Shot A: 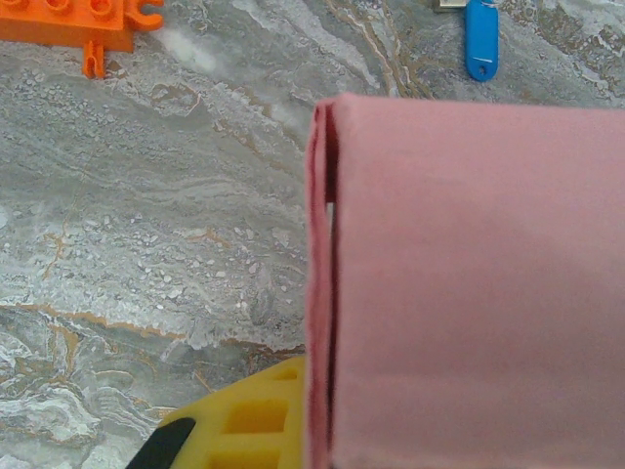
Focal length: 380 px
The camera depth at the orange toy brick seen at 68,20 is 6.2 inches.
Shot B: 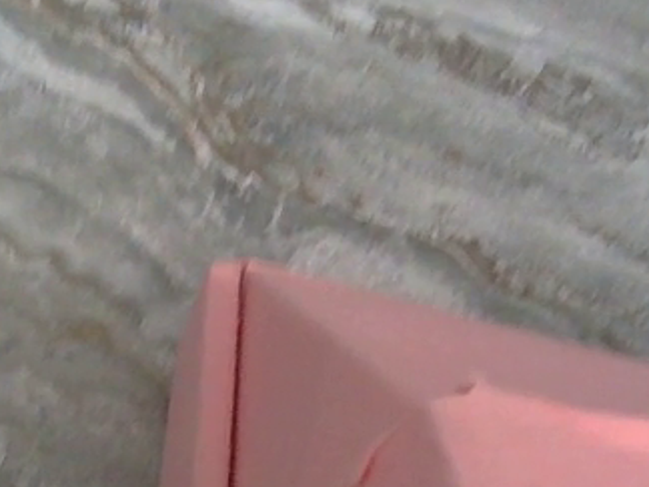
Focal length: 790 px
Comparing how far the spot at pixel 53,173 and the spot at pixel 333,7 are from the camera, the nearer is the spot at pixel 53,173.
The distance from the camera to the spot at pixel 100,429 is 6.4 inches.
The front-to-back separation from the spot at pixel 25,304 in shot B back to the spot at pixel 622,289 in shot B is 3.5 inches.
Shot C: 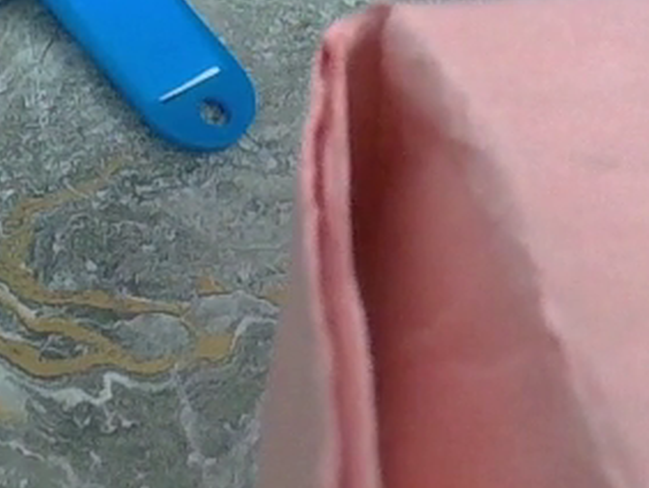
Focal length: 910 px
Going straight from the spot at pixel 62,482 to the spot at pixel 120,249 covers 1.5 inches.
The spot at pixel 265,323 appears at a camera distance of 5.6 inches.
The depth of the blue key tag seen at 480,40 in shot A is 8.7 inches.
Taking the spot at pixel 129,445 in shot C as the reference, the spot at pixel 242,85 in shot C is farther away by 1.3 inches.
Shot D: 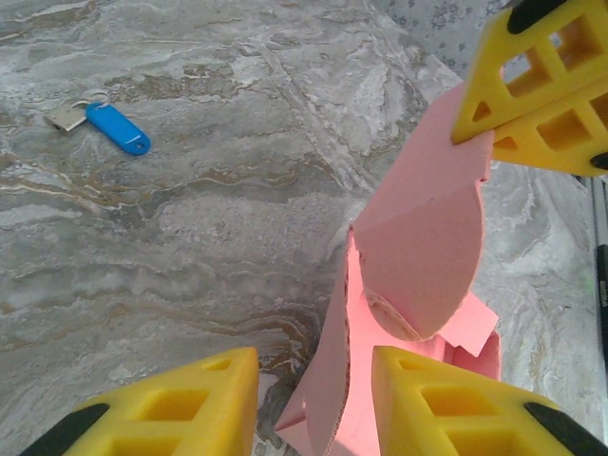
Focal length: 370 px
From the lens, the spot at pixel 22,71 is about 10.0 inches away.
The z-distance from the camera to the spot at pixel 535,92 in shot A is 9.2 inches.
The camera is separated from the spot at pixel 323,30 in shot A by 8.0 inches.
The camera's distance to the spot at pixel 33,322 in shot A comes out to 6.6 inches.
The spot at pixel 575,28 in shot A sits 9.6 inches from the camera.
